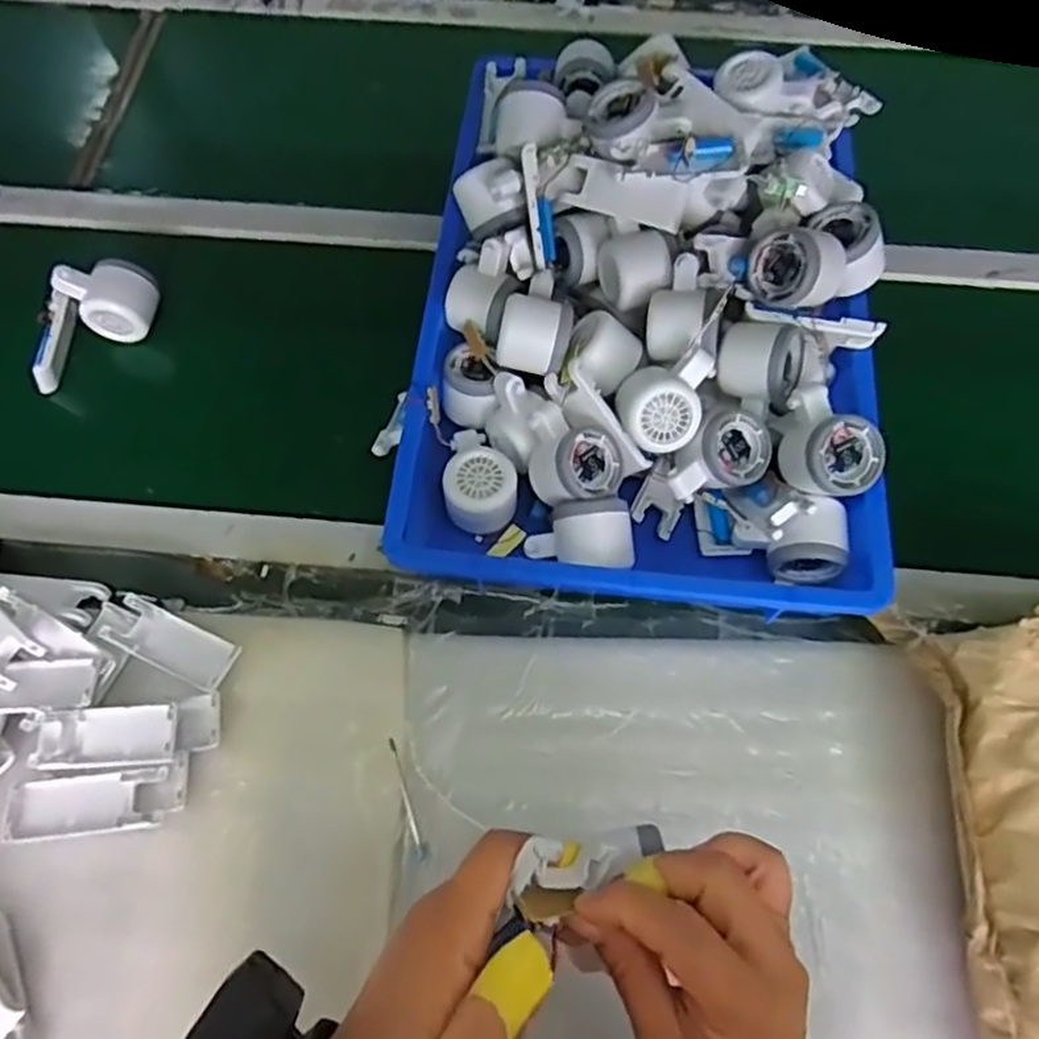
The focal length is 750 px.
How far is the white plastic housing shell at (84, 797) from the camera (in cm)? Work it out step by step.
Edges: (5, 818), (187, 785)
True span ≈ 12.9 cm
Span in pixels = √((187 − 5)² + (818 − 785)²) = 185 px
Depth = focal length × true span ÷ span in pixels = 750 × 12.9 ÷ 185 = 52.3 cm
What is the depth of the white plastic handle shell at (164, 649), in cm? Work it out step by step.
Edges: (101, 608), (227, 674)
True span ≈ 10.8 cm
Span in pixels = √((227 − 101)² + (674 − 608)²) = 142 px
Depth = focal length × true span ÷ span in pixels = 750 × 10.8 ÷ 142 = 57.0 cm
